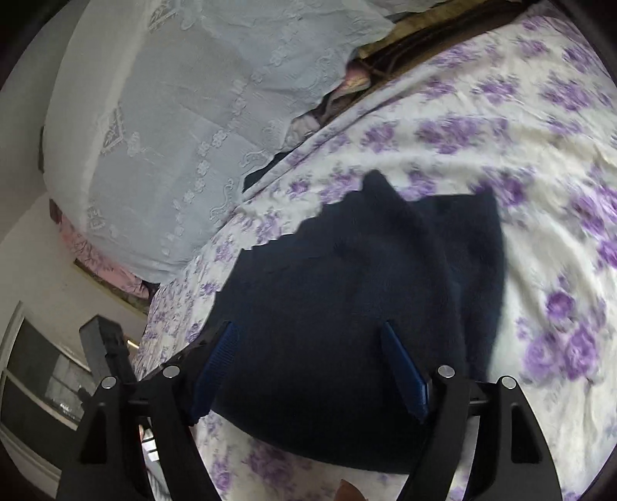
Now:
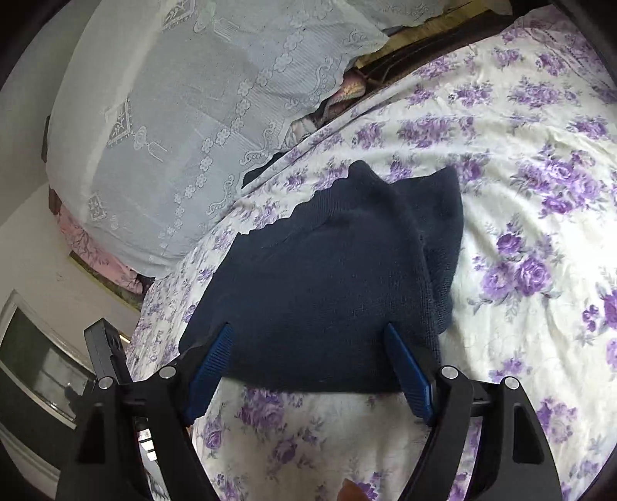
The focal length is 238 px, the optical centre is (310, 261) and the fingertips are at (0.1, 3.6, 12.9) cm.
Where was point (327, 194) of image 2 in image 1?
[337, 211]
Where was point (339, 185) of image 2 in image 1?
[350, 200]
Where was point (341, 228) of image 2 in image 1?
[355, 258]
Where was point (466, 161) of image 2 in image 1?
[504, 178]
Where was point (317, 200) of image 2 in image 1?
[325, 218]
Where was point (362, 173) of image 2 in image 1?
[378, 188]
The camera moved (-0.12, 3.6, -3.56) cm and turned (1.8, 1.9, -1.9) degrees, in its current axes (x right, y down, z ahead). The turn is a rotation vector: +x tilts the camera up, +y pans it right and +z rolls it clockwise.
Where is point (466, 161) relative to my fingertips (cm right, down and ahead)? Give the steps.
In image 1: (504, 178)
Lens distortion: too large to triangulate
Depth by eye ≈ 15.4 cm
Right of the camera ≈ 13.0 cm
Down from the camera ≈ -8.4 cm
From the fingertips = (right, down, depth) - fingertips = (13.0, -8.4, 15.4) - (0.1, 3.6, 12.9) = (12.9, -12.0, 2.5) cm
If I closed now, would that point be between the fingertips? no
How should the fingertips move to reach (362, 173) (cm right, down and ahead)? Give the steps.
In image 1: (378, 188)
Lens distortion: too large to triangulate
Depth by eye ≈ 22.4 cm
Right of the camera ≈ 5.3 cm
Down from the camera ≈ -8.9 cm
From the fingertips = (right, down, depth) - fingertips = (5.3, -8.9, 22.4) - (0.1, 3.6, 12.9) = (5.2, -12.5, 9.5) cm
If I closed now, would that point be between the fingertips? no
